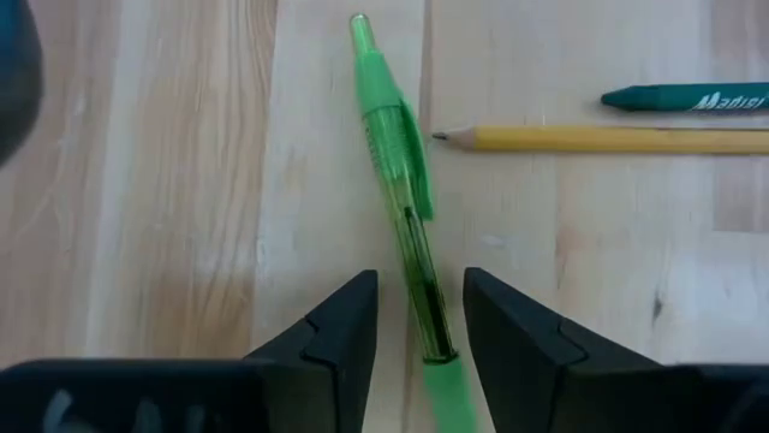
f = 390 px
Question: Looking at a transparency of this image from the side where it reads correctly, is the dark green crayon at (686,96) to the left or right? Answer in JSON.
Answer: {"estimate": "right"}

Question: To shift a digital zoom from framing the translucent green plastic pen at (403,194) to framing the yellow wooden pencil at (601,141), which horizontal direction must the view pan in the image, right or left? Answer in JSON.
Answer: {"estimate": "right"}

Question: Which way, leftward or rightward in the camera's view, must the yellow wooden pencil at (601,141) be slid to knock into the translucent green plastic pen at (403,194)? Answer in JSON.
Answer: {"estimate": "leftward"}

Question: Treating the picture as a map oriented with south at the top, which is further south: the translucent green plastic pen at (403,194) or the dark green crayon at (686,96)? Answer in JSON.
Answer: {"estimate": "the dark green crayon"}

Question: Which side edge of the frame is the dark green crayon at (686,96) farthest from: right or left? Answer in JSON.
Answer: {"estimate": "left"}

